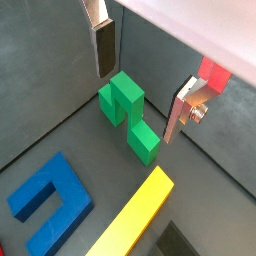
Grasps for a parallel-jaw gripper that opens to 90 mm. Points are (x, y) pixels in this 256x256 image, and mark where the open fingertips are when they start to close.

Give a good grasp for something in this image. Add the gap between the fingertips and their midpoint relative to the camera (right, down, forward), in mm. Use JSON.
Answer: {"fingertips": [[125, 126], [150, 102]], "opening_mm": 64, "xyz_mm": [25, -21, 288]}

